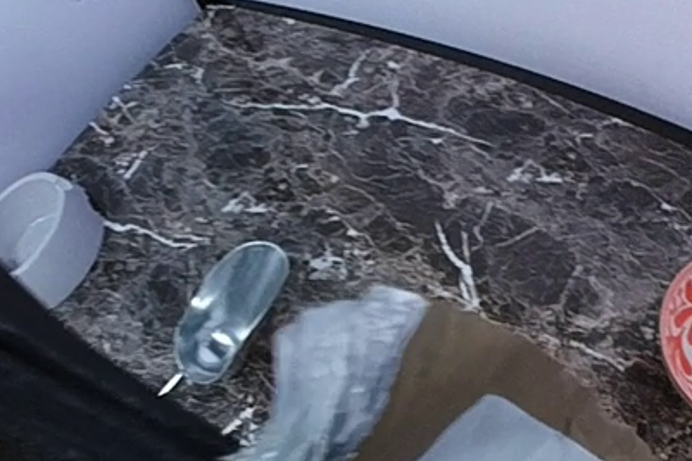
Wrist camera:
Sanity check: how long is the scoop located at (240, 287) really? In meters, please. Looks like 0.118 meters.
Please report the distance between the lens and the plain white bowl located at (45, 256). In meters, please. Estimated at 0.510 meters.
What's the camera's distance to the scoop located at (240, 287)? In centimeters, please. Somewhere near 42.7 centimeters.
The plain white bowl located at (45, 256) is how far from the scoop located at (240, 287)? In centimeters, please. About 21.9 centimeters.
